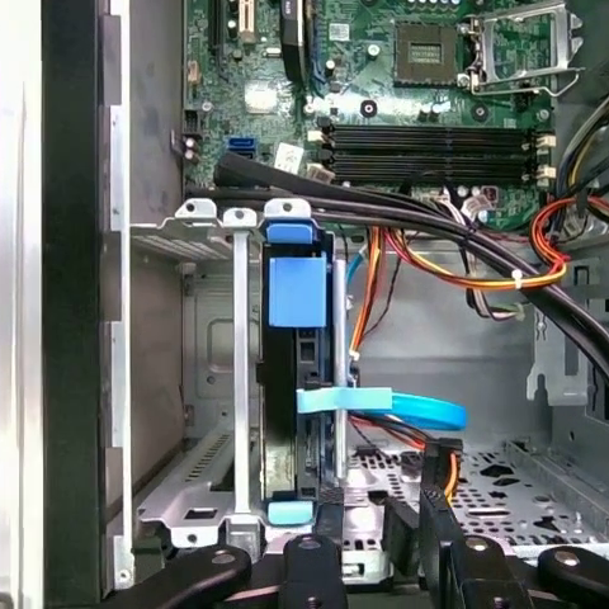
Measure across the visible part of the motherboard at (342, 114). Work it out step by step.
True size ≈ 24.1 cm
Edges: (185, 114), (551, 114)
Apparent size = 551 - 185 = 366 px
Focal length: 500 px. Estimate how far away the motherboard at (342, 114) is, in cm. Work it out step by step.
Depth = focal length × true size / apparent size = 500 × 24.1 / 366 = 32.9 cm
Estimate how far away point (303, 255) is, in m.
0.196
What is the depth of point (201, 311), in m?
0.339
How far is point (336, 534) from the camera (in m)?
0.122
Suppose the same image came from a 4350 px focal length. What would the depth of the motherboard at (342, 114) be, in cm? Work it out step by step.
Depth = focal length × true size / apparent size = 4350 × 24.1 / 366 = 286.4 cm
